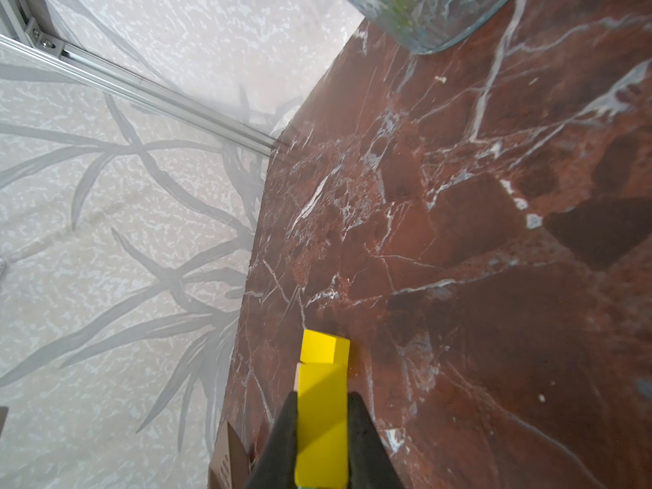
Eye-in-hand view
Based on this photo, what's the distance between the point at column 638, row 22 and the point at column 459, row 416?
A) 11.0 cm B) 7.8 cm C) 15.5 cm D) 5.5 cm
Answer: C) 15.5 cm
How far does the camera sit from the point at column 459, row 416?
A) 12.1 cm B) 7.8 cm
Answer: A) 12.1 cm
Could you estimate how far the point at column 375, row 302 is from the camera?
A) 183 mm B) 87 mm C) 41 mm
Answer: A) 183 mm
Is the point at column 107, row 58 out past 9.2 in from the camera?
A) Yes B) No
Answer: A) Yes
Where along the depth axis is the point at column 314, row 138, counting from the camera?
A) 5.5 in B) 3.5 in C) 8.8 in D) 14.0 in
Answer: D) 14.0 in
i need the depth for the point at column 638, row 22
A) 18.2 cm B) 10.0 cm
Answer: B) 10.0 cm
